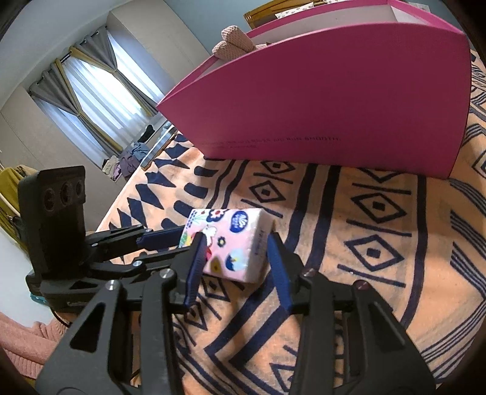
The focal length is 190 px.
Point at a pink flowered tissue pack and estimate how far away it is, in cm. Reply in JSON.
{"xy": [234, 240], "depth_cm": 11.9}
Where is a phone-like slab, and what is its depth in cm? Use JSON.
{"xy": [158, 146], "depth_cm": 45.9}
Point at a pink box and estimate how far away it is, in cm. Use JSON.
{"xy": [334, 91], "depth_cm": 8.3}
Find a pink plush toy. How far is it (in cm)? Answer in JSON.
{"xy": [234, 46], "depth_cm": 22.5}
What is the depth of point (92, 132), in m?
1.637
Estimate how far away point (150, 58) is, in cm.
169.1
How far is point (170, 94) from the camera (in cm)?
20.9
